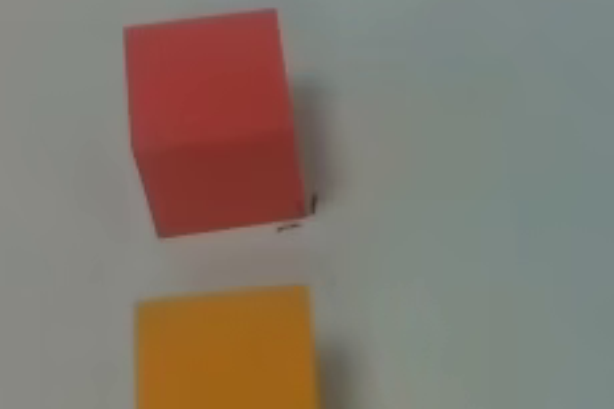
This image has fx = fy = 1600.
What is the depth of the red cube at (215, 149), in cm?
41.7
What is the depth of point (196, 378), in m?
0.36
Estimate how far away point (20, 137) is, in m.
0.45
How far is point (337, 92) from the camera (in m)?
0.45
